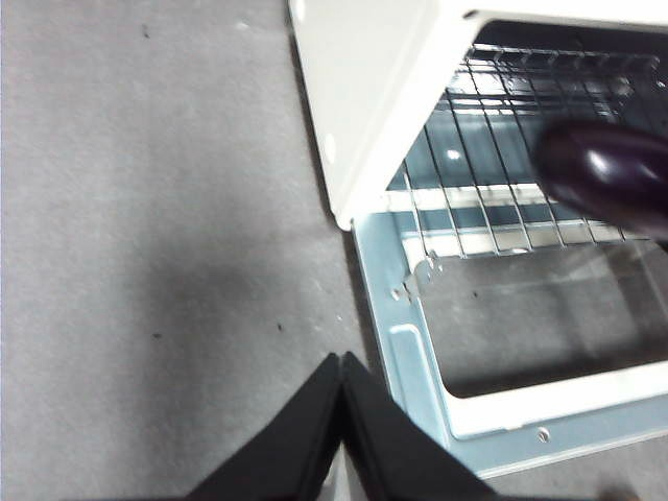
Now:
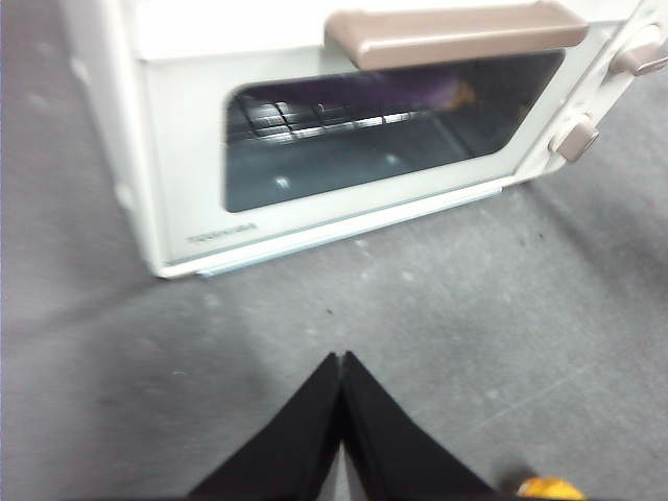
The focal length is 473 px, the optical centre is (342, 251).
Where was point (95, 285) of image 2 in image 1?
[280, 221]
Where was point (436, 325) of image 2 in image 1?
[574, 333]
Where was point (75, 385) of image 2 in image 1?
[259, 307]
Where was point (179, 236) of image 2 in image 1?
[375, 202]
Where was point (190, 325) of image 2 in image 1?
[354, 277]
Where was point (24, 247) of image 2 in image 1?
[226, 172]
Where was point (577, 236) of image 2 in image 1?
out of view
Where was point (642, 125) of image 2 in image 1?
out of view
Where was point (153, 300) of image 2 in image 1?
[326, 246]
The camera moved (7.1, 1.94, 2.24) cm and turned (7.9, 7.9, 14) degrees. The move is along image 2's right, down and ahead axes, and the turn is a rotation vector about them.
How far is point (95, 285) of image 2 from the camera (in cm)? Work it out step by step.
Same point in image 1: (280, 221)
Lens distortion: small
With the camera's turn undone = (280, 221) rotated by (-7.9, -7.9, -14) degrees = (215, 310)
Parallax in x = 215 - 95 = 120 px
Pixels from centre = 215 - 342 = -127 px
Depth = (focal length * move right - pixels from centre * move ahead) / parallax = (473 * 7.1 - (-127) * 2.24) / 120 = (3358.3 - (-284.48)) / 120 = 3642.78 / 120 = 30.4 cm
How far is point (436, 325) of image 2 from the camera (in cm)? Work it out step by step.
Same point in image 1: (574, 333)
Lens distortion: small
With the camera's turn undone = (574, 333) rotated by (-7.9, -7.9, -14) degrees = (523, 345)
Parallax in x = 523 - 436 = 87 px
Pixels from centre = 523 - 342 = 181 px
Depth = (focal length * move right - pixels from centre * move ahead) / parallax = (473 * 7.1 - 181 * 2.24) / 87 = (3358.3 - 405.44) / 87 = 2952.86 / 87 = 33.9 cm
